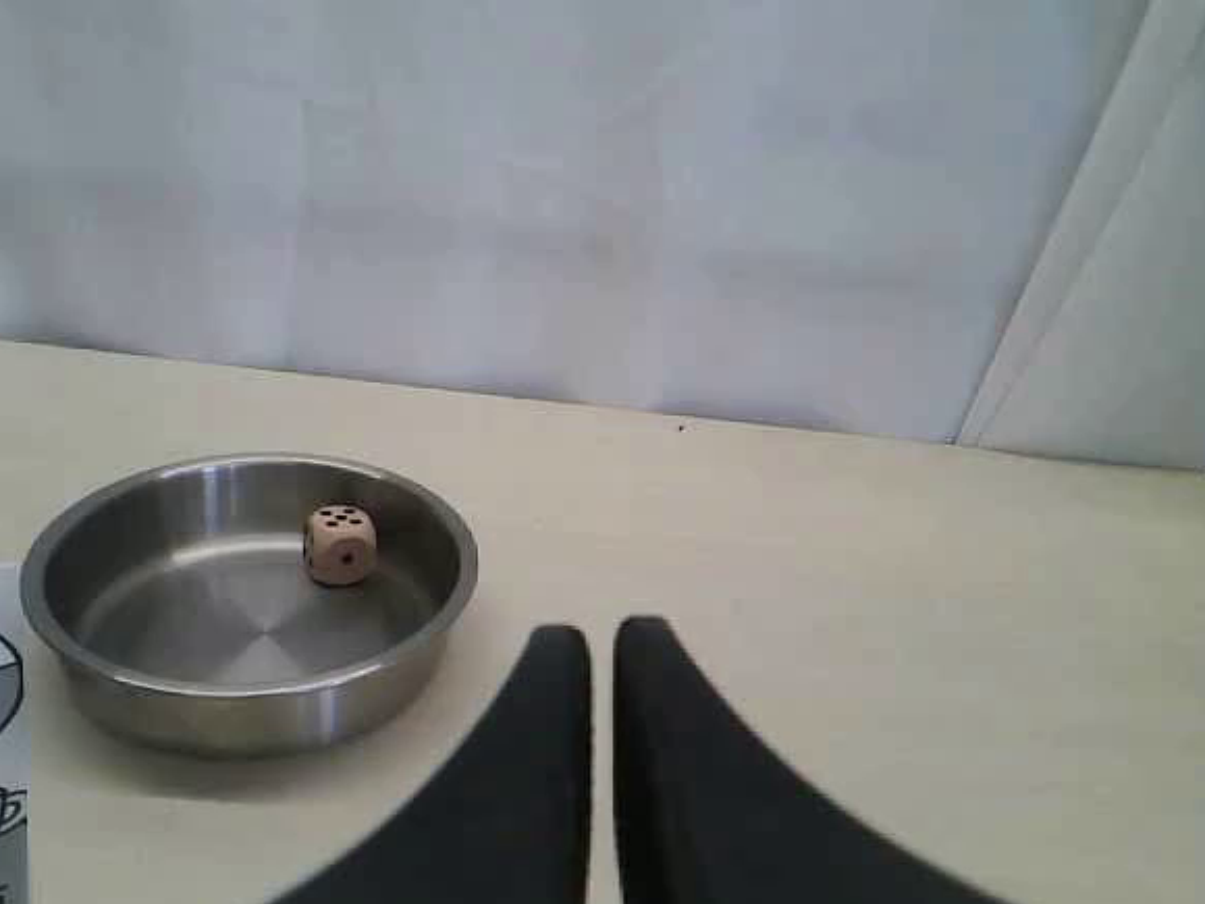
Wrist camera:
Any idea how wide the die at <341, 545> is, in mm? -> 32 mm
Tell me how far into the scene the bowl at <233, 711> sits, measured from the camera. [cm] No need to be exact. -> 36 cm
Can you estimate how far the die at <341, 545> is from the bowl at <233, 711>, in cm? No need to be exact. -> 13 cm
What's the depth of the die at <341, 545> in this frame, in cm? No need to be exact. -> 48 cm
